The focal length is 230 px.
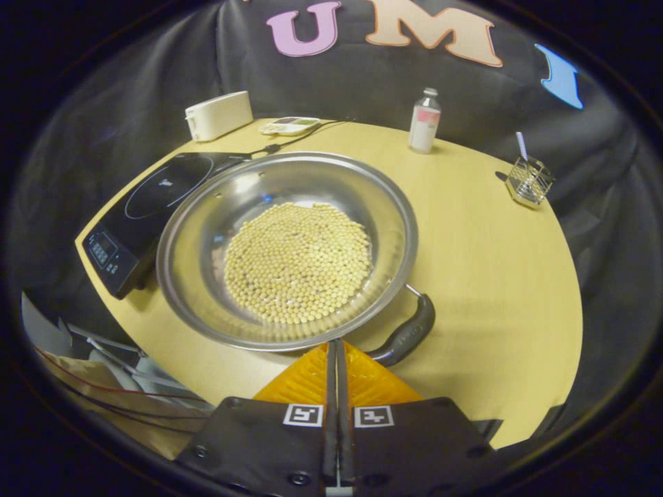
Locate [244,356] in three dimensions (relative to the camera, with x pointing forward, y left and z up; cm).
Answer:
(18.5, 8.8, -12.1)

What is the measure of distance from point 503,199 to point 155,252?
625 millimetres

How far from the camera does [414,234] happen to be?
18.5 centimetres

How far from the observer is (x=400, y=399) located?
7.1cm

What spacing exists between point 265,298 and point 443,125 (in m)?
0.70

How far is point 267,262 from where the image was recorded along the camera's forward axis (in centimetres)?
24.4

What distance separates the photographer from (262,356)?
18.5 cm

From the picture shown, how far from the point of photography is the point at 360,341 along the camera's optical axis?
7.73 inches

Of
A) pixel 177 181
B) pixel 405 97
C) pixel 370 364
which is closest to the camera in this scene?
pixel 370 364

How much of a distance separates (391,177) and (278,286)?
1.002ft

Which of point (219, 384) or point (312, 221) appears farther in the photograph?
point (312, 221)

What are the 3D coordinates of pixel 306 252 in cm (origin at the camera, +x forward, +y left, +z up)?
(25.1, 2.9, -0.5)

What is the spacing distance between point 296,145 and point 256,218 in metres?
0.32

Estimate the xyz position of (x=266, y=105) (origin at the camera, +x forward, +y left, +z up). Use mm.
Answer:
(668, 257, 629)

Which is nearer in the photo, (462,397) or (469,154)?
(462,397)

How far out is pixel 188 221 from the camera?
23.3cm

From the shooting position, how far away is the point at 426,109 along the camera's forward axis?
1.195 feet

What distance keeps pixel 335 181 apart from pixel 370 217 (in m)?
0.07

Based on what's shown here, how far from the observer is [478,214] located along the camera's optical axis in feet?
1.04

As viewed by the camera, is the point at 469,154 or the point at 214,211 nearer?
the point at 214,211

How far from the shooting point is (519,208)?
0.34 meters

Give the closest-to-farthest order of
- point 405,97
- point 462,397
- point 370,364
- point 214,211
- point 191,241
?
1. point 370,364
2. point 462,397
3. point 191,241
4. point 214,211
5. point 405,97

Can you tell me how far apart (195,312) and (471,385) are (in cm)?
28.2
